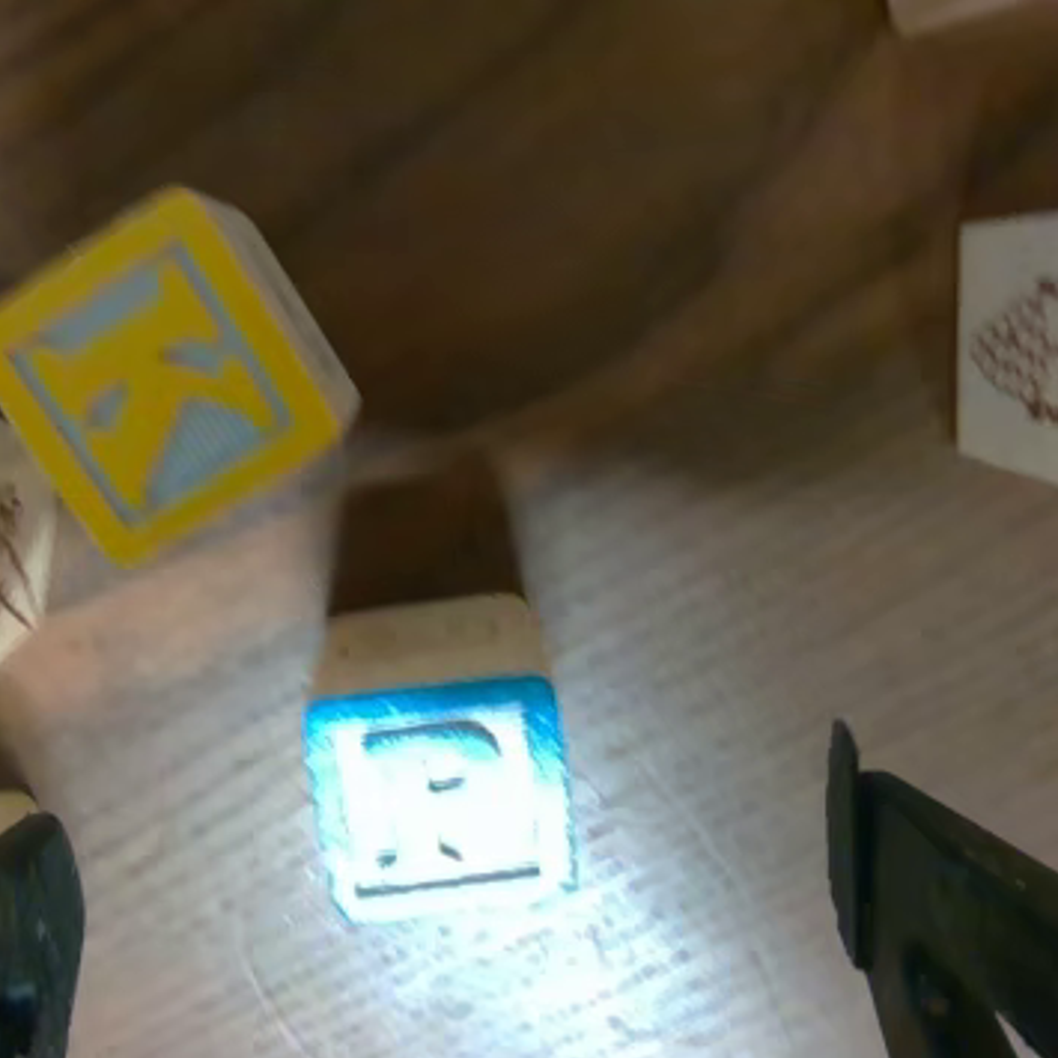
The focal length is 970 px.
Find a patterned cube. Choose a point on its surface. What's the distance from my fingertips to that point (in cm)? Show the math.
Where the fingertips would meet: pixel (432, 884), depth ≈ 9.5 cm
Patterned cube: pixel (433, 731), depth ≈ 11.1 cm
Forward = object depth − fingertip depth = 11.1 − 9.5 = 1.6 cm
Right of the fingertips ≈ 0.0 cm
Down from the fingertips ≈ -1.2 cm
Distance = √(forward² + right² + down²) = √(1.6² + 0.0² + (-1.2)²) = 2.0 cm
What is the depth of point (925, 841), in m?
0.079
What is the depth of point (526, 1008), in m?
0.156
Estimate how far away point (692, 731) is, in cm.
14.5
